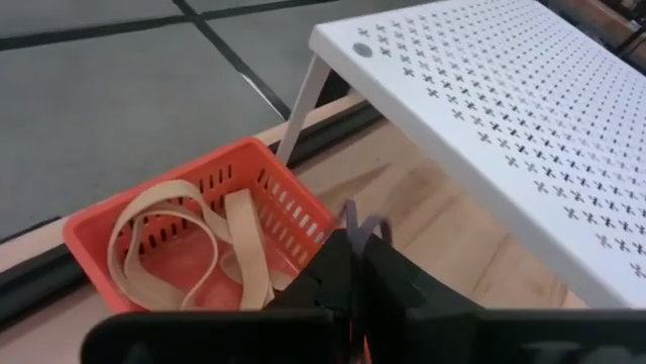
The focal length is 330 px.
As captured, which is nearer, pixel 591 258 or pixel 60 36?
pixel 591 258

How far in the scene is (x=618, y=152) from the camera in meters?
0.193

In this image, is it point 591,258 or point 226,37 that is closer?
point 591,258

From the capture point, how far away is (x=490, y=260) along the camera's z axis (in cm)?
29.9

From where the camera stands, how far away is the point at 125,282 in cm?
15.6

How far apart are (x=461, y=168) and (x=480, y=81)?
0.075 metres

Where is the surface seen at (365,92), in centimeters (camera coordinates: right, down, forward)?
(1.9, -4.4, 15.5)

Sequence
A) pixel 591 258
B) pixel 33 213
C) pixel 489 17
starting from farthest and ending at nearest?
pixel 33 213 → pixel 489 17 → pixel 591 258

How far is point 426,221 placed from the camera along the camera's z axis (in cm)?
29.9

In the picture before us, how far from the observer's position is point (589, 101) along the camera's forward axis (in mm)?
227

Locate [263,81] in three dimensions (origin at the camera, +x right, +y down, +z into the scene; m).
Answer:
(-0.319, -0.538, 1.699)

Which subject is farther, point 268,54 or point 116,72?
point 268,54

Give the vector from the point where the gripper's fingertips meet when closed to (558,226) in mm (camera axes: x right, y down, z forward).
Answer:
(84, -2, 21)

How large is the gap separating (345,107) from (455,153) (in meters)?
0.206

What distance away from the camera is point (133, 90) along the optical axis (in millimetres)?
1384

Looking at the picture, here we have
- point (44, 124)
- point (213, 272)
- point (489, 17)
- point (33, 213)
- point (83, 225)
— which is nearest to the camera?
point (83, 225)

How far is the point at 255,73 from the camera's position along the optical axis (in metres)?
1.715

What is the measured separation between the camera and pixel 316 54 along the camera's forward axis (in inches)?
6.61

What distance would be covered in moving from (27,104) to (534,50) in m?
1.578

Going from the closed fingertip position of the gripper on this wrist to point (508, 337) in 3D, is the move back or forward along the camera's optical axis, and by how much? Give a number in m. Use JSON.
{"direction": "back", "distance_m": 0.074}

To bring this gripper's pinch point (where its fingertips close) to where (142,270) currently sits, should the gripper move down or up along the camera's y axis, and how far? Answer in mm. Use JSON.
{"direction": "down", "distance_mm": 28}

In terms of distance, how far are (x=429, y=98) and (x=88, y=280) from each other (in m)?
0.207

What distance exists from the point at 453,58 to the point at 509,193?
0.097m

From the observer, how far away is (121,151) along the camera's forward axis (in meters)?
1.207

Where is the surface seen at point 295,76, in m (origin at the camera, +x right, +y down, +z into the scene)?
(-0.167, -0.602, 1.813)

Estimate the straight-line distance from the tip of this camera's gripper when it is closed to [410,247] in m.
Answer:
0.181

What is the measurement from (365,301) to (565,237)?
0.096 meters
